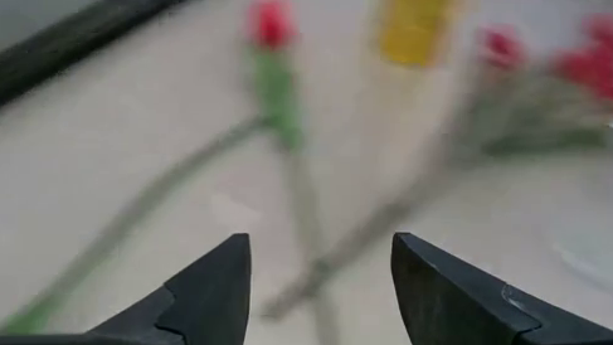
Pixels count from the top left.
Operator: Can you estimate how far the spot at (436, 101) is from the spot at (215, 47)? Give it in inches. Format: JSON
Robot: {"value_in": 7.4}
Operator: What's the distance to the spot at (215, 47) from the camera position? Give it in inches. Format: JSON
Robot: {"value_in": 13.6}
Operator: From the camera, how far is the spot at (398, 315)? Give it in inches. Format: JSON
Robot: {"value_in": 8.6}
